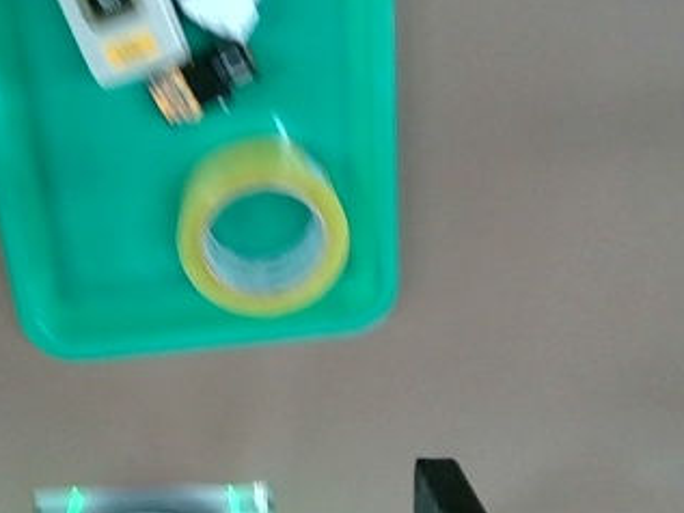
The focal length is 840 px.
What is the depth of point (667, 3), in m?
0.547
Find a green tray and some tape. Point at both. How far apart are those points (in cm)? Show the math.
Green tray: at (85, 164), depth ≈ 56.8 cm
Tape: at (264, 287), depth ≈ 56.8 cm
Offset in the image plane ≈ 14.7 cm
Depth offset = 56.8 − 56.8 = 0.0 cm
Straight-line distance = √(offset in the image plane² + depth offset²) = √(14.7² + 0.0²) = 14.7 cm
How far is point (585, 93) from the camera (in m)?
0.568
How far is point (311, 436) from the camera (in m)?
0.668
